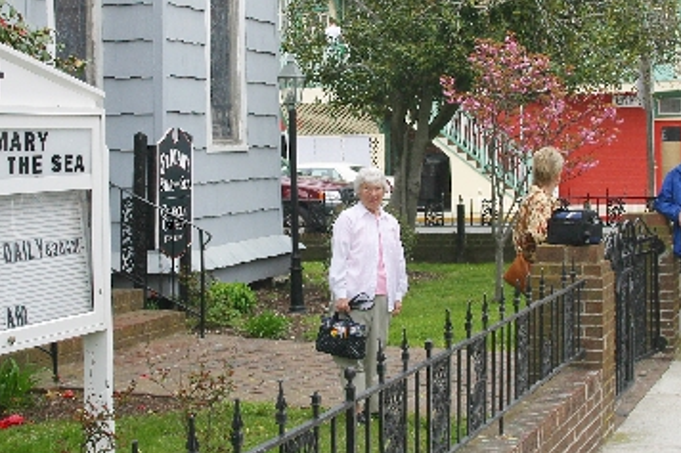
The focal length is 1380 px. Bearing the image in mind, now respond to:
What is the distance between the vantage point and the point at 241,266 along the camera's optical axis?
48.9ft

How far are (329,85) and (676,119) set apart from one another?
24.8 m

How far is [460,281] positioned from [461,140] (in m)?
17.7

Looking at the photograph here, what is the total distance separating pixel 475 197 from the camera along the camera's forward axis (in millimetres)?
36030

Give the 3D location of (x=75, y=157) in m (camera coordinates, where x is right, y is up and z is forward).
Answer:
(-1.18, 0.31, 6.12)

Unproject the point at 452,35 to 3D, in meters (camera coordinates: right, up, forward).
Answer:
(1.49, 2.54, 18.22)

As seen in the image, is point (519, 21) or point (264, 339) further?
point (519, 21)

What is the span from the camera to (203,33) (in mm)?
13977

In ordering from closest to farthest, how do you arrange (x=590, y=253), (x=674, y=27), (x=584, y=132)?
(x=590, y=253) < (x=584, y=132) < (x=674, y=27)

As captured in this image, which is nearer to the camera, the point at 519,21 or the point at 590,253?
the point at 590,253

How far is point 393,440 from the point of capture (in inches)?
221

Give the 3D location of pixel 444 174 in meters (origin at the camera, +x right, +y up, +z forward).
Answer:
(2.96, 1.47, 39.01)

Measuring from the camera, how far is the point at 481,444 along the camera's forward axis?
666cm

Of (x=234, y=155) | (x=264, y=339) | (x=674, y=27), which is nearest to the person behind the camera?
(x=264, y=339)

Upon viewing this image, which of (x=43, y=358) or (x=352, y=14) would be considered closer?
(x=43, y=358)

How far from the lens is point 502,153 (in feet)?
59.1

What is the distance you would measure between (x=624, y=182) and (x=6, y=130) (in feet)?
126

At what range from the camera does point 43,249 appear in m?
5.92

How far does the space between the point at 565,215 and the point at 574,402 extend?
57.6 inches

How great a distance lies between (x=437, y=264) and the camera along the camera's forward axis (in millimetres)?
21130

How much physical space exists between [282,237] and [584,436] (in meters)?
8.14

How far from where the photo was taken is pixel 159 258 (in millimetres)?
13040

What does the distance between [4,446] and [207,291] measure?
223 inches
